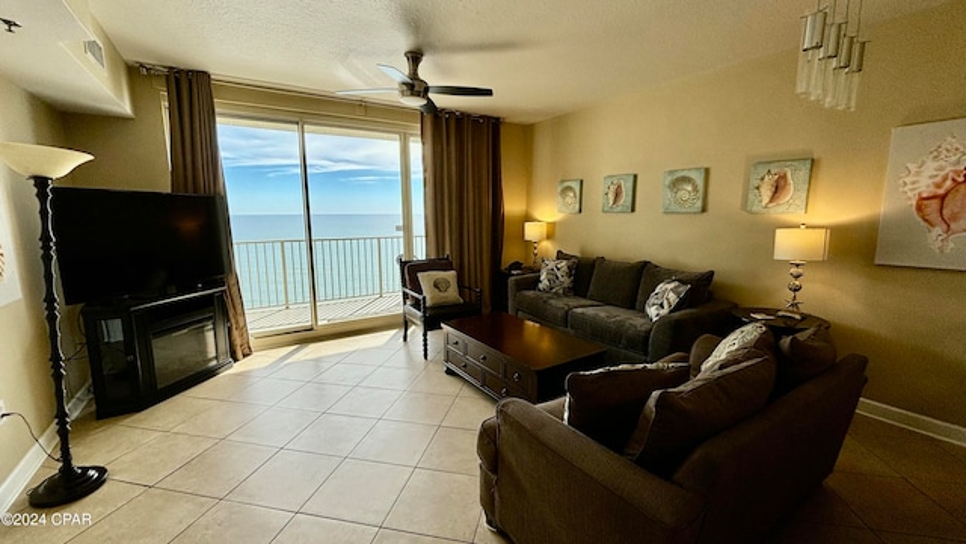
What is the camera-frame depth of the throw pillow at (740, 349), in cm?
160.7
